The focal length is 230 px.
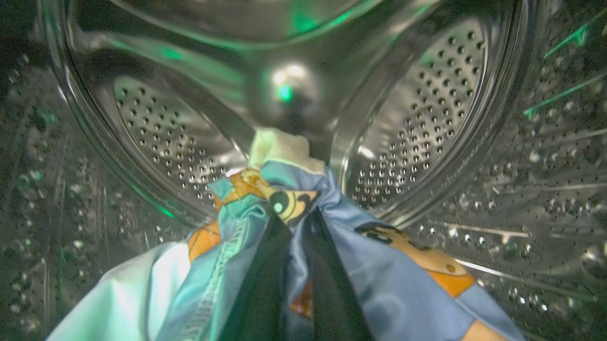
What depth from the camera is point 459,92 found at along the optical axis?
27.8 centimetres

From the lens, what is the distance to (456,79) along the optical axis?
272 millimetres

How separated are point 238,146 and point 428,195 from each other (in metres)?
0.286

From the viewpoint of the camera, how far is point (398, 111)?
11.67 inches

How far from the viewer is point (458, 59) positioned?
0.261 metres

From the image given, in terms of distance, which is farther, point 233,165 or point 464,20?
point 233,165

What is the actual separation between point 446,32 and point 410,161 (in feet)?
0.523

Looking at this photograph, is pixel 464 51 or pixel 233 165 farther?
pixel 233 165

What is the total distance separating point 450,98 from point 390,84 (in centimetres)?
7.8

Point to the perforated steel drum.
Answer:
(427, 119)

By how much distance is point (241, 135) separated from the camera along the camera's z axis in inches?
12.97

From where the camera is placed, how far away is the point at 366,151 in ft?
1.072

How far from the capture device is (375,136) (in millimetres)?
316

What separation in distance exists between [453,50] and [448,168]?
15.1 centimetres

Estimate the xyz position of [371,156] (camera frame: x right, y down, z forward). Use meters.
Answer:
(0.096, -0.013, 0.329)

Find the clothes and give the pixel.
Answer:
(393,265)

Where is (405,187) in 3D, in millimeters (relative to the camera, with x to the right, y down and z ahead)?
(150, 32, 340)

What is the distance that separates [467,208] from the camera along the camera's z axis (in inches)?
11.52
